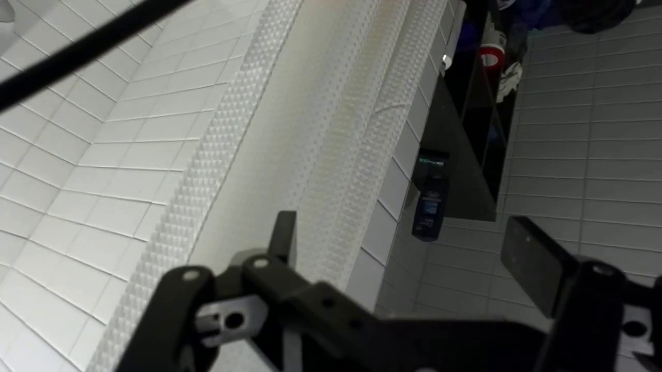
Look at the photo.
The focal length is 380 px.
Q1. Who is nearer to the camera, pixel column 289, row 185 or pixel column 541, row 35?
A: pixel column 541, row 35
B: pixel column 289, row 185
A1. B

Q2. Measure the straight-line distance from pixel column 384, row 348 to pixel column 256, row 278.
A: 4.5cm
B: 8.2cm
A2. A

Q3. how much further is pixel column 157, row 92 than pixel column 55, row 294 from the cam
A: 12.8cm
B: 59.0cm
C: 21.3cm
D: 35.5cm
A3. C

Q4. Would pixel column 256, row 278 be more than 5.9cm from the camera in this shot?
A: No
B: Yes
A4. B

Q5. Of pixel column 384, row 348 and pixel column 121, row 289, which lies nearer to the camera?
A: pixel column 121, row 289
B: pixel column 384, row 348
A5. B

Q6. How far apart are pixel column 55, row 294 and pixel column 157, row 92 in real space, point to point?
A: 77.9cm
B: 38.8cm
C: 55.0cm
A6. C

